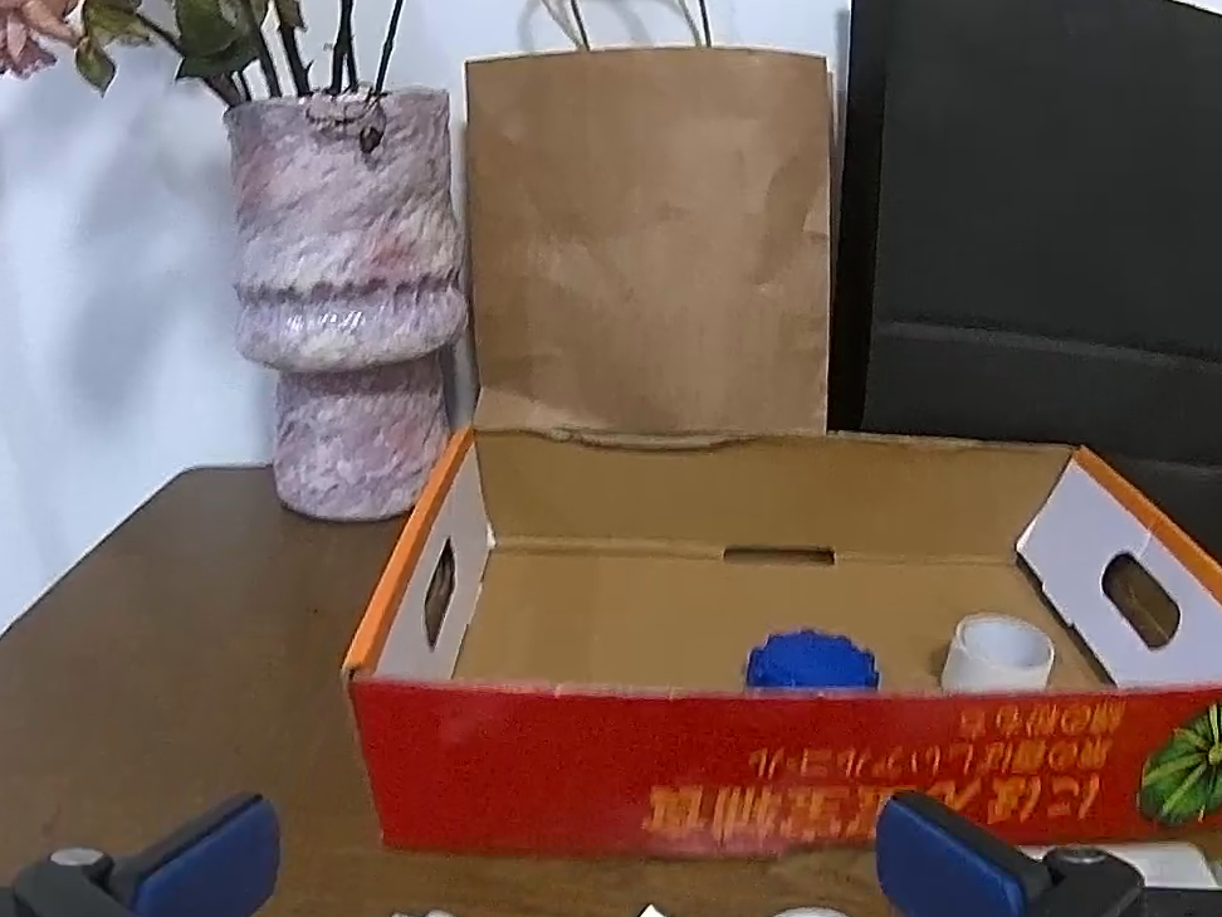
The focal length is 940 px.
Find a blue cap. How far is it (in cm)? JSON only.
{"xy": [790, 657], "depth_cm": 37.4}
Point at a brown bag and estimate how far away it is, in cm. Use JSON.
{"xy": [644, 190], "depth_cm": 48.5}
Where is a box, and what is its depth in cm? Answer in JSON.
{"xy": [567, 616], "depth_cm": 44.0}
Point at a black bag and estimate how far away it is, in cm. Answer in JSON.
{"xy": [1070, 162], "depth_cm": 40.6}
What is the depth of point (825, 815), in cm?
28.4
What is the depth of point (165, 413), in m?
0.64
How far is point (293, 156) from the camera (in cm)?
42.7
